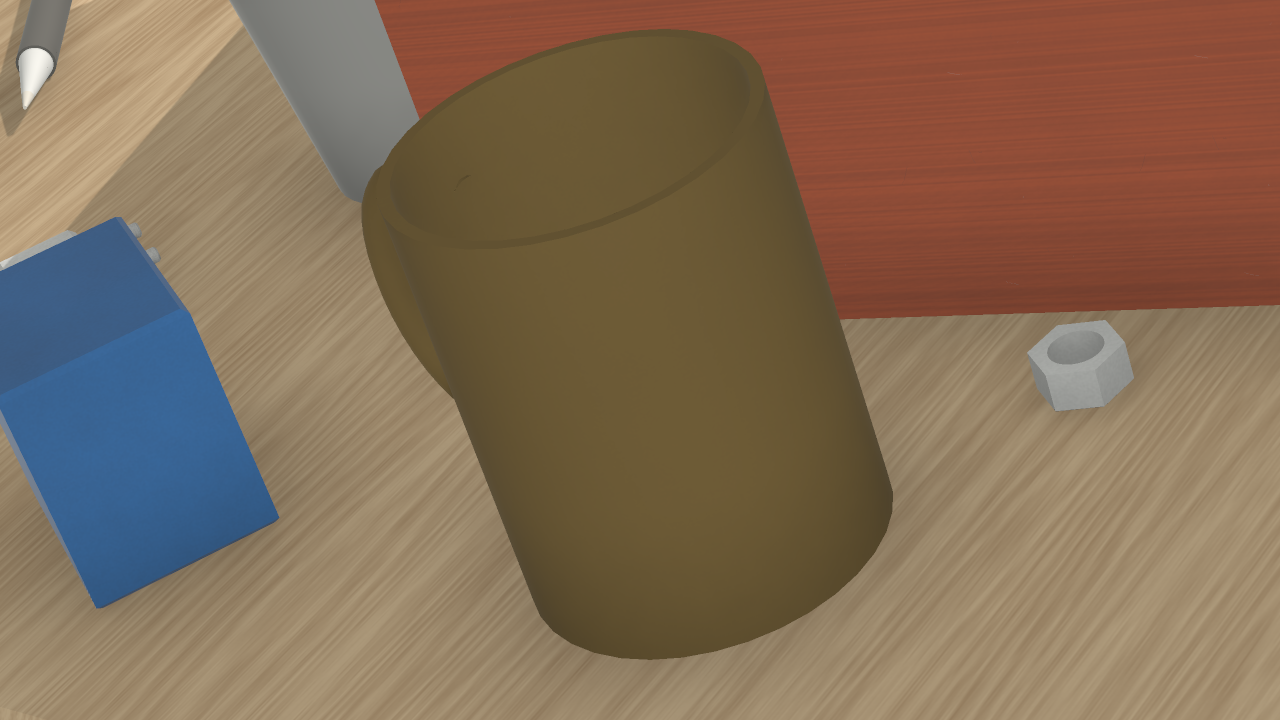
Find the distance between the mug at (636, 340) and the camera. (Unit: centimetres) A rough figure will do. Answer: 65
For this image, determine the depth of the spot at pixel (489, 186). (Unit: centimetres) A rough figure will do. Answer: 71
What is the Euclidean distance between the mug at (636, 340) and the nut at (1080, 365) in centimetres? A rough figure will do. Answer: 12
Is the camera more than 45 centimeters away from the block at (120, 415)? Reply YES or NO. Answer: YES
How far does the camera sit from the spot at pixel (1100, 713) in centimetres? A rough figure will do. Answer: 64
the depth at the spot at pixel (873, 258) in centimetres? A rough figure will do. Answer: 77
